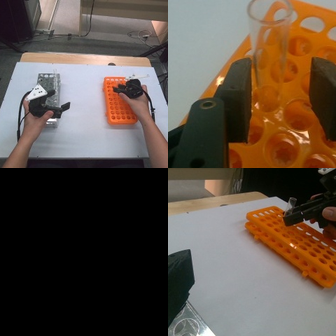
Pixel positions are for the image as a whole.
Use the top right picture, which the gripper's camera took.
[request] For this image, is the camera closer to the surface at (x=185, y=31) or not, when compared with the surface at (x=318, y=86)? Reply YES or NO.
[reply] NO
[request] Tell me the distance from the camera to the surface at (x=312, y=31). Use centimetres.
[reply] 14.0 centimetres
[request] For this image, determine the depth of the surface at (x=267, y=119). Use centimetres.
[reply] 11.4 centimetres
